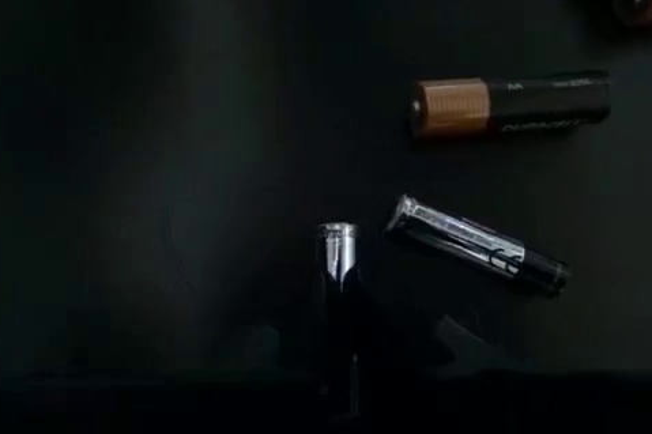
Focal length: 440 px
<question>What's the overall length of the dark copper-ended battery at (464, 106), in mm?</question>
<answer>Approximately 45 mm.</answer>
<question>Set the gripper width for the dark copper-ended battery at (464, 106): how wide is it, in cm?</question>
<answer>Approximately 1.1 cm.</answer>
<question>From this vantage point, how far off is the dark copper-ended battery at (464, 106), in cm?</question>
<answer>Approximately 9.2 cm.</answer>
